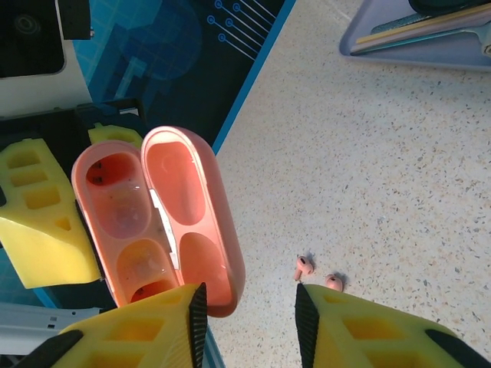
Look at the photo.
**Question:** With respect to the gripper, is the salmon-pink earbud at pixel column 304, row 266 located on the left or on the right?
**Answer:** The side of the gripper that the salmon-pink earbud at pixel column 304, row 266 is on is the right.

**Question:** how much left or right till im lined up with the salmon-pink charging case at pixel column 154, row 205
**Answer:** The left-right offset of the salmon-pink charging case at pixel column 154, row 205 with respect to the end effector is 3 cm to the left.

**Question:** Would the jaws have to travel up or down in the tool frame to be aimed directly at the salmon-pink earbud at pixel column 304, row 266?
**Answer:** In the end effector's frame, pointing straight at the salmon-pink earbud at pixel column 304, row 266 requires the gripper to move down.

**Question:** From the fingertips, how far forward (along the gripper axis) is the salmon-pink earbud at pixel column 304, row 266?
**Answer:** The salmon-pink earbud at pixel column 304, row 266 lies ahead of the gripper tips, along the gripper axis, by 21 cm.

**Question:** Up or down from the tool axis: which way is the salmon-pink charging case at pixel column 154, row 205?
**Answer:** In the tool frame, the vertical direction toward the salmon-pink charging case at pixel column 154, row 205 is up.

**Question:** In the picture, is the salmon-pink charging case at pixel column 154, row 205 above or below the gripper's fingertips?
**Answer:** In the picture, the salmon-pink charging case at pixel column 154, row 205 is above the gripper's fingertips.

